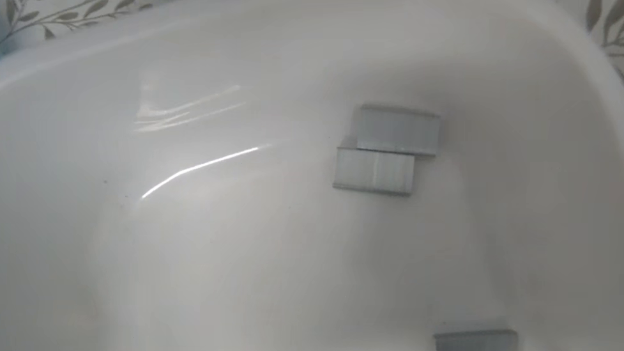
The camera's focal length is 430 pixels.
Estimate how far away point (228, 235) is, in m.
0.149
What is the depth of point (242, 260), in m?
0.148
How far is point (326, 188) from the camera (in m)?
0.149
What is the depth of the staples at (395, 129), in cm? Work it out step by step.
True size ≈ 3.0 cm
Endpoints: (352, 125), (440, 135)
Size in the image = √((440 - 352)² + (135 - 125)²) = 89 px
Depth = focal length × true size / size in the image = 430 × 3.0 / 89 = 14.5 cm
